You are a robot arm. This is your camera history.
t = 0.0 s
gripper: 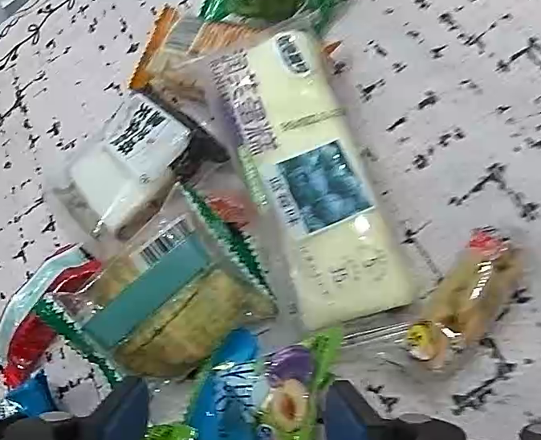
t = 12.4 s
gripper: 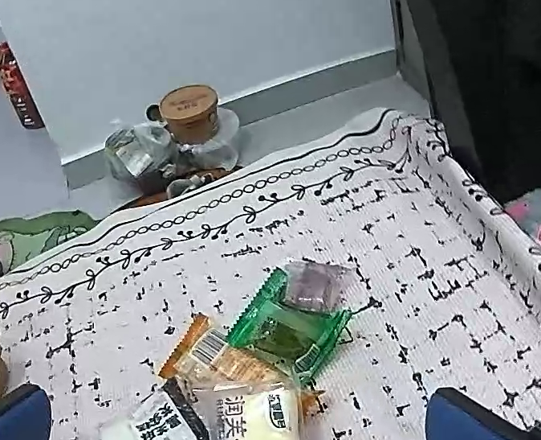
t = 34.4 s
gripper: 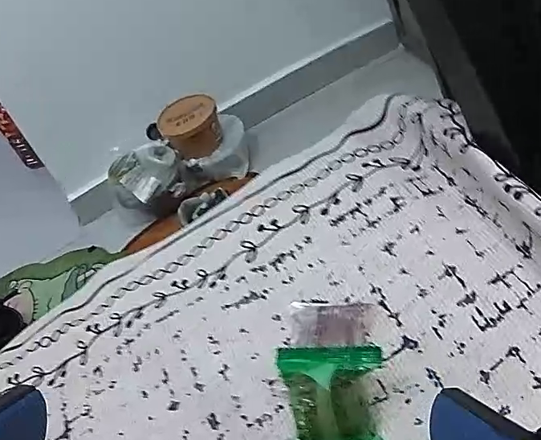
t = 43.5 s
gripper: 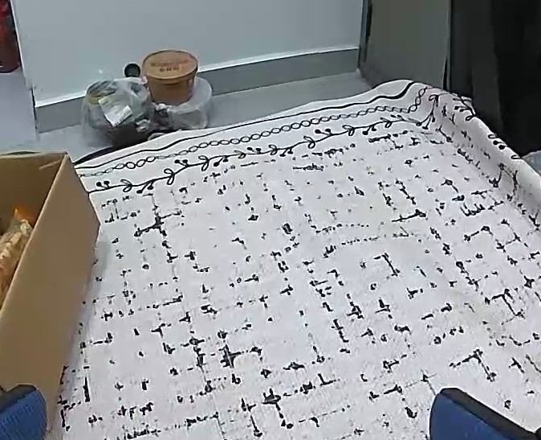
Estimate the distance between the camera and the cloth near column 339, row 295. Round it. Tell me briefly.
Roughly 45cm.

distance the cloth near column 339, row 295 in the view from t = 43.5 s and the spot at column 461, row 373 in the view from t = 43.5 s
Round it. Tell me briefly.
It comes to 11cm.

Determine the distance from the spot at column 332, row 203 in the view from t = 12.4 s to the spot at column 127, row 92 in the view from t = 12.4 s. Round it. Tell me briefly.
approx 109cm

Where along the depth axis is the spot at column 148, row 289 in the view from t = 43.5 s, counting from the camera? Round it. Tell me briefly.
Maybe 46cm.

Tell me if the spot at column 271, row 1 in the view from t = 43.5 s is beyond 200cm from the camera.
No

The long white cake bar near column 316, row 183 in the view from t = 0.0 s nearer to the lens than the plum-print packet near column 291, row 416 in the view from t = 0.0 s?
No

